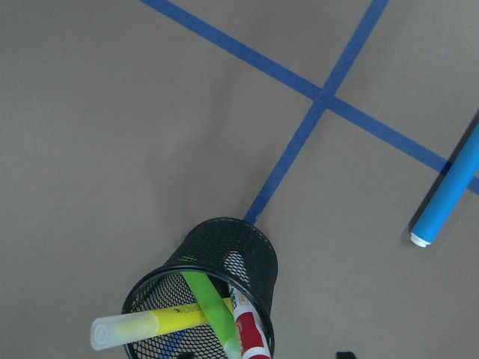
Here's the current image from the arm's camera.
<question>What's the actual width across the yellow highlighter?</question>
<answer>0.015 metres</answer>
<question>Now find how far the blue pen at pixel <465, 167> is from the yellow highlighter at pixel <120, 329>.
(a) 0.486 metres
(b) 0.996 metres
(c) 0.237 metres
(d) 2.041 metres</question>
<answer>c</answer>
